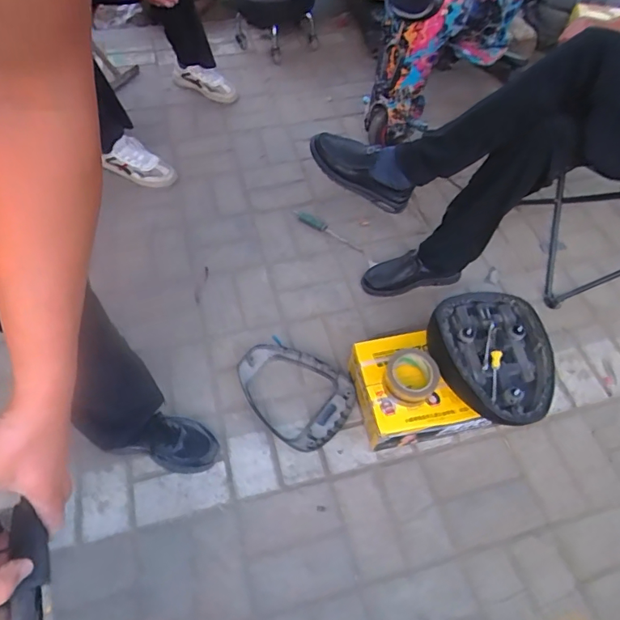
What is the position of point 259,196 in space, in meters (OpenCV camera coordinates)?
(-0.150, -0.338, 1.383)

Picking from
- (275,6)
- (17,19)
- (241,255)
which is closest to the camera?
(17,19)

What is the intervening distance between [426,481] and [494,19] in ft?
5.120

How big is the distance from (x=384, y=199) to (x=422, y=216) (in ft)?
0.971

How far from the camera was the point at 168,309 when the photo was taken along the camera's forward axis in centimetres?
117.0

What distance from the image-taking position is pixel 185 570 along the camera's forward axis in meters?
0.831

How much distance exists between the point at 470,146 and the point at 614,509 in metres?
0.794

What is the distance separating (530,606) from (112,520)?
2.567ft

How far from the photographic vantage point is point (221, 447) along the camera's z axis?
969mm

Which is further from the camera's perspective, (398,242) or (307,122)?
(307,122)

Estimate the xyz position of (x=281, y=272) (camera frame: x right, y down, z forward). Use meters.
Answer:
(-0.076, -0.100, 1.237)

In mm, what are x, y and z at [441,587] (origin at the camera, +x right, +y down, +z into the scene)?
(234, 492, 827)

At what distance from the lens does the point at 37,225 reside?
0.325 metres

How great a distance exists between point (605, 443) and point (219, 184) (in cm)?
119.4

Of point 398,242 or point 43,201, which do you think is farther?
point 398,242

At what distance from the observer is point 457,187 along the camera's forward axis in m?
1.333

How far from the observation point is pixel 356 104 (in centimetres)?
157.6

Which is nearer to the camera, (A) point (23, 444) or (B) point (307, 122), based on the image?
(A) point (23, 444)

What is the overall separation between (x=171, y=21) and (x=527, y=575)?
175.9 cm

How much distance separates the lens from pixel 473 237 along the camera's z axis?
1.104 meters

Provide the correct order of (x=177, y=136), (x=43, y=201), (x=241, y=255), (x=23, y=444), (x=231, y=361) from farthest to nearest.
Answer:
1. (x=177, y=136)
2. (x=241, y=255)
3. (x=231, y=361)
4. (x=23, y=444)
5. (x=43, y=201)

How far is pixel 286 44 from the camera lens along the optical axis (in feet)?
5.927

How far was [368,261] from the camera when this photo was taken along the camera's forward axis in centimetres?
124.9
